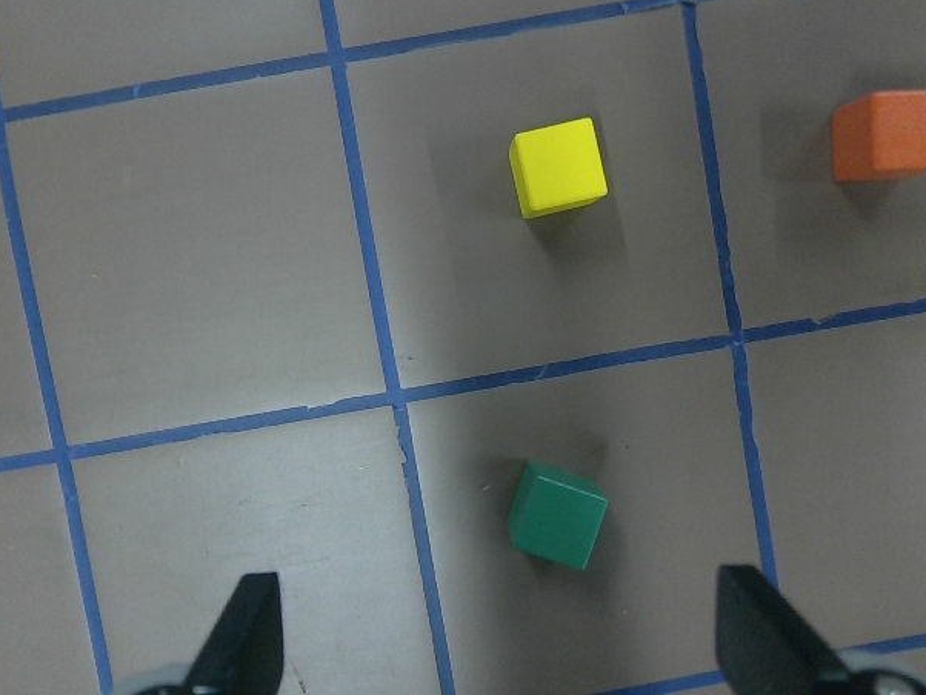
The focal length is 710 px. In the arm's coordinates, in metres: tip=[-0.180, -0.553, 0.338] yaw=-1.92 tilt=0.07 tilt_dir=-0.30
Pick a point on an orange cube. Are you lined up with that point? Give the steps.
Orange cube: at (880, 129)
Where the gripper would land: (458, 392)
Gap right in the picture ≈ 0.265 m
Gap up in the picture ≈ 0.169 m
Picture right, in the arm's axes = (cos(yaw), sin(yaw)) = (cos(-1.92), sin(-1.92)) = (-0.342, -0.940)
Picture up, in the arm's axes = (-sin(yaw), cos(yaw)) = (0.940, -0.342)
Move = gap right · picture right + gap up · picture up = 0.265 · (-0.342, -0.940) + 0.169 · (0.940, -0.342) = (0.068, -0.307) m
New position = tip + move = (-0.180, -0.553) + (0.068, -0.307) = (-0.112, -0.860) m
Distance to move = √(0.068² + (-0.307)²) = 0.314 m
Lined up (within 0.02 m)? 0.314 ≥ 0.02, so no
